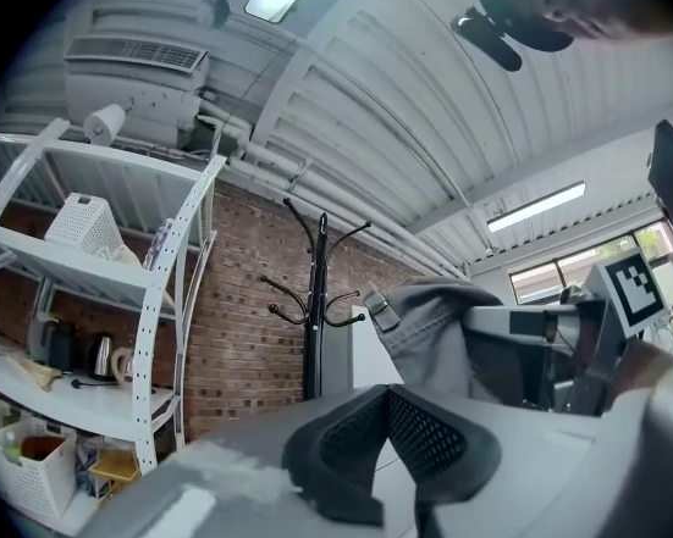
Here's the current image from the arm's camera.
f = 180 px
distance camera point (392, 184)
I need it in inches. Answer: Roughly 69.7in
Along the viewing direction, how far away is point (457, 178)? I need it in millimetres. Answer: Roughly 1567mm
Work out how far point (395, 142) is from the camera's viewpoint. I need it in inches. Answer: Roughly 54.2in
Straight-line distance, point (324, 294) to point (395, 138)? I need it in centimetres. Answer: Roughly 152.9cm
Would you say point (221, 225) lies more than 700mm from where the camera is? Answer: Yes
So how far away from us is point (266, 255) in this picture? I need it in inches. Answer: Roughly 54.2in
